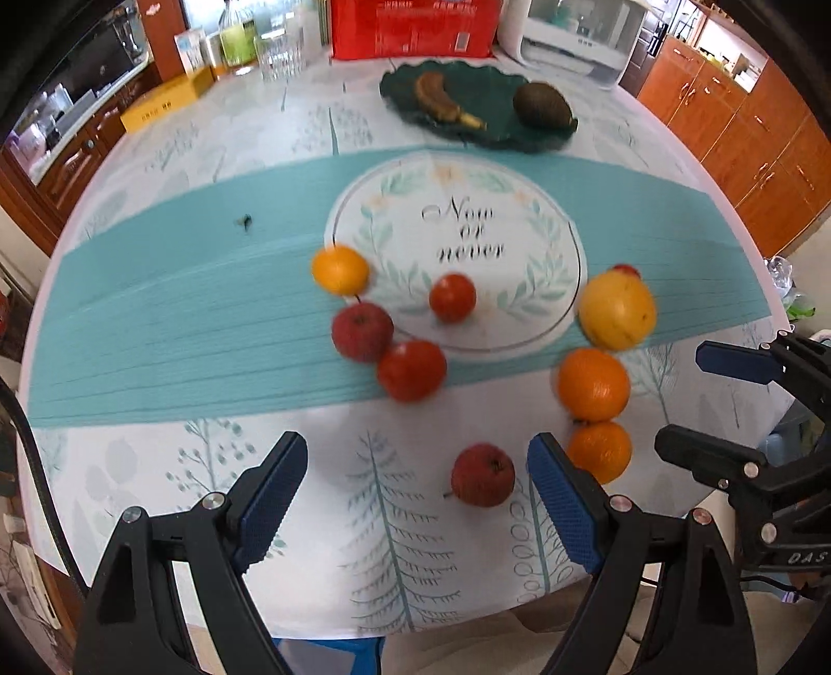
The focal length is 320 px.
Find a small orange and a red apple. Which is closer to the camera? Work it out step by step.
Small orange: at (339, 270), depth ≈ 17.6 cm
Red apple: at (482, 474), depth ≈ 14.1 cm
Compare the depths: 14.1 < 17.6
Answer: red apple
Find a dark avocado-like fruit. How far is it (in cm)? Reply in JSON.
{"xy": [542, 105], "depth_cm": 24.4}
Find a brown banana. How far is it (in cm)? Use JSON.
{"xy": [446, 101], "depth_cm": 24.3}
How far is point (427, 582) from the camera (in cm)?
14.3
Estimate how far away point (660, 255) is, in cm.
23.7
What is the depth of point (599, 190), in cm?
26.0
